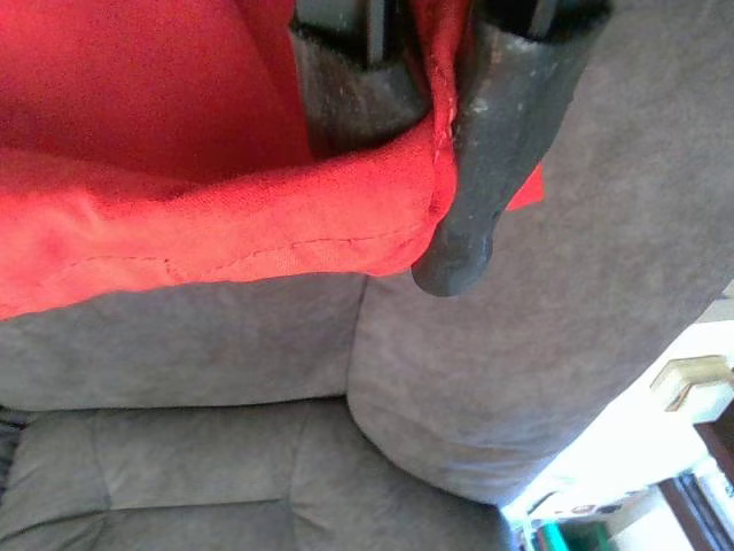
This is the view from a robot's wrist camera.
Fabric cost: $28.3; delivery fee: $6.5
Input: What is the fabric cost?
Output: The fabric cost is $28.3.
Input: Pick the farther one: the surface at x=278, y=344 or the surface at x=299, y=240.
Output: The surface at x=278, y=344.
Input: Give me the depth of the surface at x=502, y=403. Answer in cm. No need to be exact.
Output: 44 centimetres.
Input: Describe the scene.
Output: A dark gripper at the top of the view is holding a piece of red fabric with a stitched edge. Behind it is a grey-brown sofa with padded cushions. At the lower right, a bright part of the room is visible with some blurry items.
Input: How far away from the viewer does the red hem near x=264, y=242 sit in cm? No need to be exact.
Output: 6 centimetres.
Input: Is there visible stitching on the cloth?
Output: Yes, along its edge.
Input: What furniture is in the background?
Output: There is a grey-brown upholstered sofa in the background.
